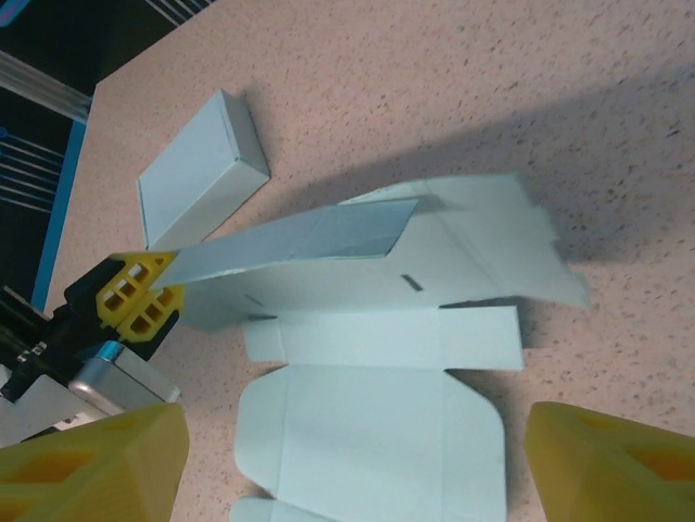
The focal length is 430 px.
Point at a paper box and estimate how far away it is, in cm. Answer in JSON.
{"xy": [211, 169], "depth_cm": 40.3}
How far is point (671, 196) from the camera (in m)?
0.223
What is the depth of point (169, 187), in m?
0.439
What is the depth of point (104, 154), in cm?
65.9
